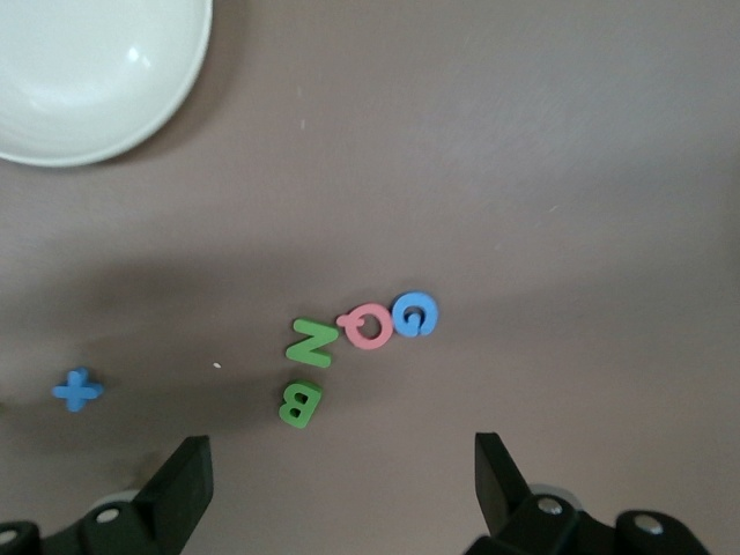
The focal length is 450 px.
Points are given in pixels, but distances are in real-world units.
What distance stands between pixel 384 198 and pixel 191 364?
18.1cm

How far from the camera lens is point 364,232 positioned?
1.017 feet

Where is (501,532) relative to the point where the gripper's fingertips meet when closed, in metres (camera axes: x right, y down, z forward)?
(0.038, -0.006, -0.070)

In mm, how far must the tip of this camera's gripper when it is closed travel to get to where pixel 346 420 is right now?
175

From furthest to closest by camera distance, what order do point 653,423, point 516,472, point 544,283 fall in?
1. point 653,423
2. point 544,283
3. point 516,472

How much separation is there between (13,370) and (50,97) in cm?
19.1

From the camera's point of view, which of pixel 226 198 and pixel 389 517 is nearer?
pixel 226 198

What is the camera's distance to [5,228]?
0.300 m

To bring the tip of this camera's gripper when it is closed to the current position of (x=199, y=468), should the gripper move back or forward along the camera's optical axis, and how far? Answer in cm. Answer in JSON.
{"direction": "back", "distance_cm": 2.5}

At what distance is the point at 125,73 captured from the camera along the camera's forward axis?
283mm

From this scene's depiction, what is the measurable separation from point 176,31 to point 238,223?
0.402ft

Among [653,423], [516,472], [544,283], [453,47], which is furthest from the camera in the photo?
[653,423]

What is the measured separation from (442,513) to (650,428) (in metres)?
0.175

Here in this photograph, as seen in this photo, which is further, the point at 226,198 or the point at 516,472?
the point at 226,198

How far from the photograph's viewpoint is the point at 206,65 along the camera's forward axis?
28.8cm

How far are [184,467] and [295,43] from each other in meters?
0.263

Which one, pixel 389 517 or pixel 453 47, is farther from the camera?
pixel 389 517

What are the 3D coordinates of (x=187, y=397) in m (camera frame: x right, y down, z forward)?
(-0.135, 0.086, 0.324)

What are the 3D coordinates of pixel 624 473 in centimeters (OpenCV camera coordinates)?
(19.9, 15.3, 34.9)

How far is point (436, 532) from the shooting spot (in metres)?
0.351

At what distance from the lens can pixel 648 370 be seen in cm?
33.7

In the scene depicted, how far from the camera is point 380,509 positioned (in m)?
0.346

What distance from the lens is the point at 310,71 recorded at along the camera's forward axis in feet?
0.956

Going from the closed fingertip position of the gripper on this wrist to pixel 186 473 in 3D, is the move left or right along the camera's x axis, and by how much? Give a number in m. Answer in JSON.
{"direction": "left", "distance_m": 0.043}

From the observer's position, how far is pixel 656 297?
0.328 m

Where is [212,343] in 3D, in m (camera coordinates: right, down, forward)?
(-0.114, 0.046, 0.318)

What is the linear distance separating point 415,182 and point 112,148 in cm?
19.1
